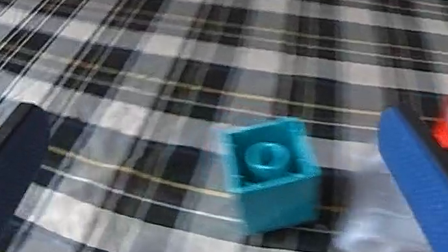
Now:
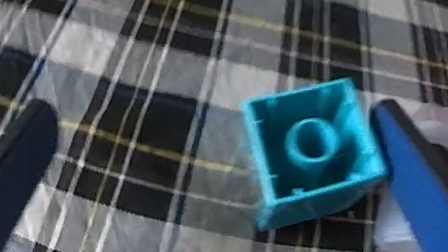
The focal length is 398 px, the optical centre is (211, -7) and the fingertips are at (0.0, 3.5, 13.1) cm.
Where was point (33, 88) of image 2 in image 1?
[86, 144]
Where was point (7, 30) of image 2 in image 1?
[66, 107]
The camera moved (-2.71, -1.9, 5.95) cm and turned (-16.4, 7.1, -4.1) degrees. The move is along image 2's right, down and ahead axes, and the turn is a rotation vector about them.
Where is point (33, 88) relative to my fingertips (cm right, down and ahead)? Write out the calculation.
Same point in image 1: (86, 144)
Lens distortion: too large to triangulate
Estimated depth ~ 13.9 cm
Right of the camera ~ -6.8 cm
Down from the camera ~ 3.6 cm
From the fingertips = (right, down, depth) - fingertips = (-6.8, 3.6, 13.9) - (0.0, 3.5, 13.1) = (-6.8, 0.1, 0.8) cm
Would closing now pinch that exact spot? no
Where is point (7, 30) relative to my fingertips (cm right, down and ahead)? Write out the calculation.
Same point in image 1: (66, 107)
Lens distortion: too large to triangulate
Estimated depth ~ 15.5 cm
Right of the camera ~ -8.8 cm
Down from the camera ~ 1.6 cm
From the fingertips = (right, down, depth) - fingertips = (-8.8, 1.6, 15.5) - (0.0, 3.5, 13.1) = (-8.8, -1.9, 2.4) cm
Would closing now pinch that exact spot? no
